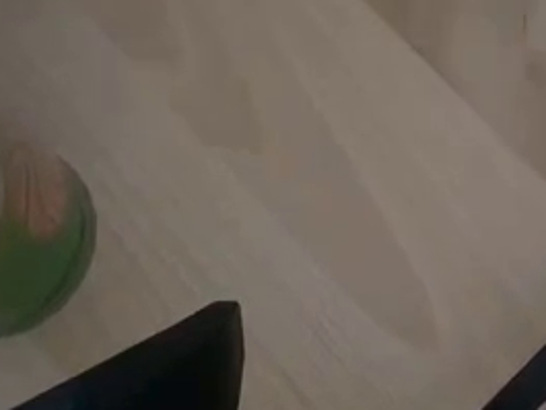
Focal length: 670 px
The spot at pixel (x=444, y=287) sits 22cm from the camera.
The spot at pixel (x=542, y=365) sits 18cm from the camera.
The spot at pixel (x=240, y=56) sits 25cm from the camera.
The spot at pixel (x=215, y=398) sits 9cm from the camera.
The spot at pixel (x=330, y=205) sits 23cm from the camera.
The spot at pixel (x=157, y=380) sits 8cm from the camera.
